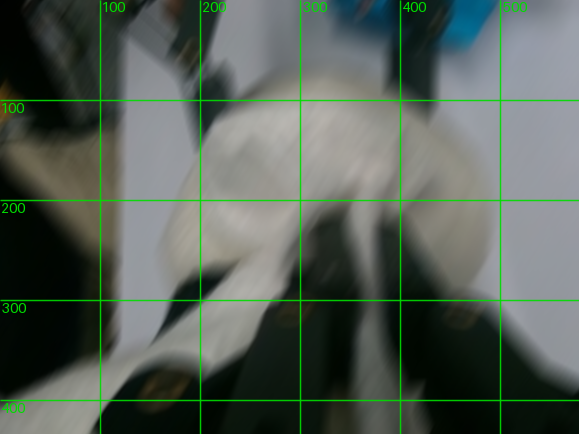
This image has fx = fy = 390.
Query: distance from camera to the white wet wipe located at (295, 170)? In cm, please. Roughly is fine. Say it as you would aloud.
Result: Eleven centimetres.
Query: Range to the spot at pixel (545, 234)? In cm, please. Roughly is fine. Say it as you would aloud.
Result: Twenty-three centimetres.
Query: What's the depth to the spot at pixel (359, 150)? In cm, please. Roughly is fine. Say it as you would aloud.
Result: Twelve centimetres.
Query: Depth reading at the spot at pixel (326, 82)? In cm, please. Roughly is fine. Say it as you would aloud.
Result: Sixteen centimetres.
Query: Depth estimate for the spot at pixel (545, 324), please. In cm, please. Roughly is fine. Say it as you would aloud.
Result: Twenty-one centimetres.
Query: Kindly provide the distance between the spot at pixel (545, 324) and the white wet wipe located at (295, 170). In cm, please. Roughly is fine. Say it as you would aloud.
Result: Nineteen centimetres.
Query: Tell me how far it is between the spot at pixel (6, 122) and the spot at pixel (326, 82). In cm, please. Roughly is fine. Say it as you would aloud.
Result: One hundred twenty centimetres.
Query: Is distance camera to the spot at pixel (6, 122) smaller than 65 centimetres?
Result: Nope.
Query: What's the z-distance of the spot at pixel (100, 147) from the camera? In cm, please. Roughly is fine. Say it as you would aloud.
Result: Thirty-seven centimetres.
